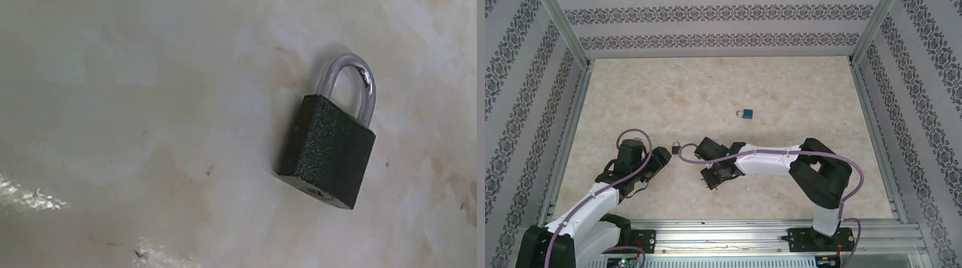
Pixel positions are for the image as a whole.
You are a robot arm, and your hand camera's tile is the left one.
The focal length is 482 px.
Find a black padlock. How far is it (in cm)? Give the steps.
Position in the image: (329, 149)
Edge pixels: (311, 196), (356, 55)
Size in the image = sqrt((356 - 311)^2 + (196 - 55)^2) = 148 px
Actual size: about 5.2 cm
Distance from the camera = focal length * actual size / size in the image = 482 * 5.2 / 148 = 16.9 cm
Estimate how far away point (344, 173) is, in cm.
16.0
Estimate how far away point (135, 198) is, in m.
0.126
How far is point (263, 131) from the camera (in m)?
0.152
